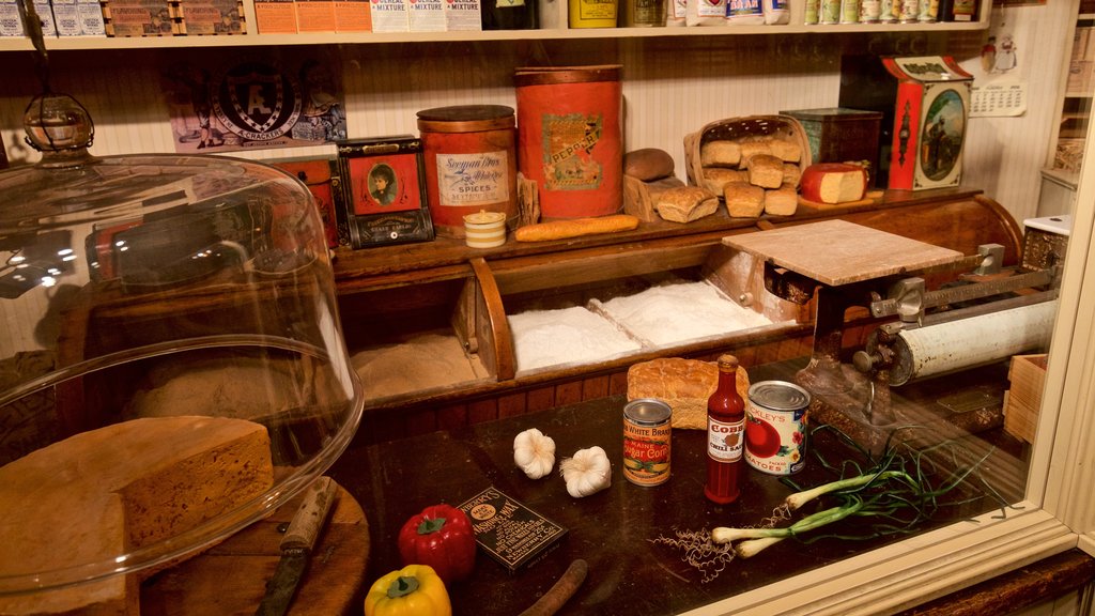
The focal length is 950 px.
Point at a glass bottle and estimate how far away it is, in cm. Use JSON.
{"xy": [725, 434], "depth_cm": 115.3}
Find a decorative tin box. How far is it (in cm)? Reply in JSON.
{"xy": [912, 116], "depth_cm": 205.0}
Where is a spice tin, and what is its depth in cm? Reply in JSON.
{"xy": [572, 138], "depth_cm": 183.0}
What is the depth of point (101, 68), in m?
1.730
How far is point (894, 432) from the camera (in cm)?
127.1
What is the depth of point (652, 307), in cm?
186.3
